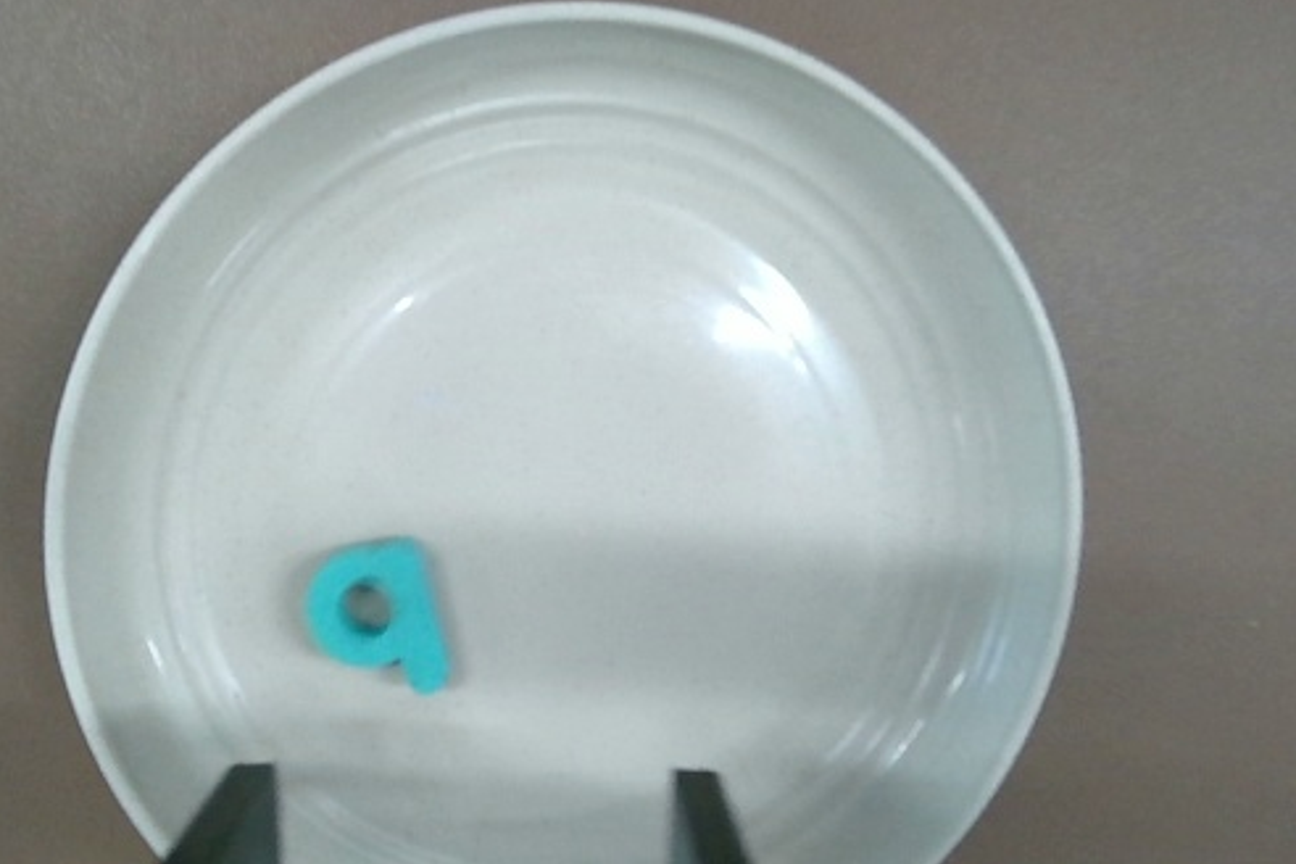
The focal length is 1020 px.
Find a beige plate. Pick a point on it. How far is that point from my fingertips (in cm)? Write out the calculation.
Where the fingertips would meet: at (479, 820), depth ≈ 16.4 cm
Beige plate: at (754, 475), depth ≈ 21.5 cm
Ahead = object depth - fingertip depth = 21.5 - 16.4 = 5.1 cm
Right of the fingertips ≈ 5.5 cm
Down from the fingertips ≈ -5.4 cm
Distance = √(ahead² + right² + down²) = √(5.1² + 5.5² + (-5.4)²) = 9.2 cm
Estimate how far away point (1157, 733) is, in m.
0.240
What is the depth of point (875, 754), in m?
0.220
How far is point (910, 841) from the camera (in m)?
0.214
